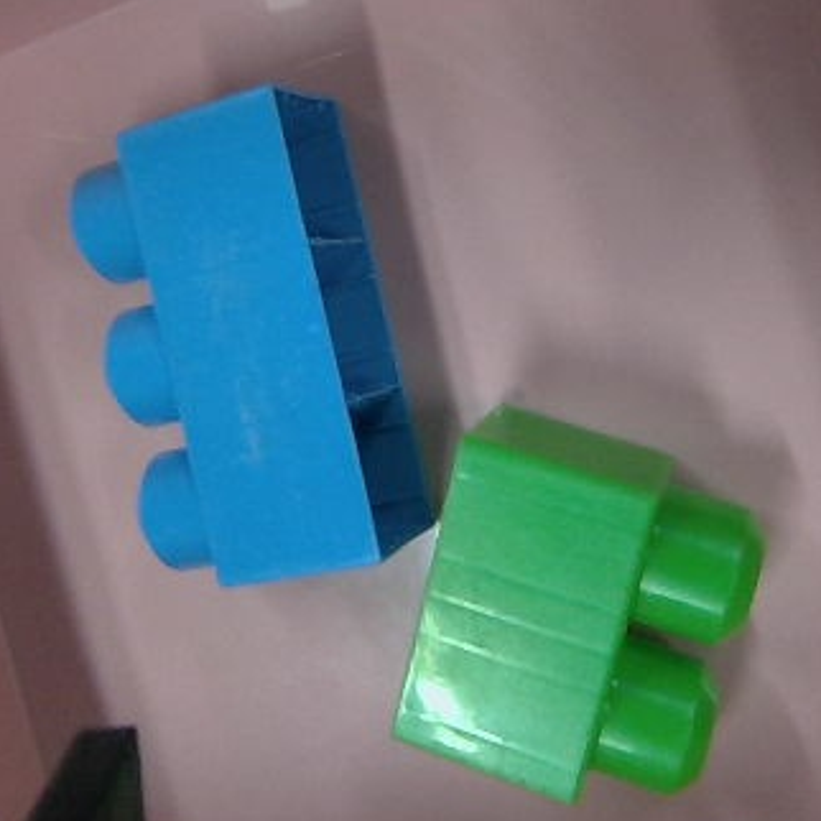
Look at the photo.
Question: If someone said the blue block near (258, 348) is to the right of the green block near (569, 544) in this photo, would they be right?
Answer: no

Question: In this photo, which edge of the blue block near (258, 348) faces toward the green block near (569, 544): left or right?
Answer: right

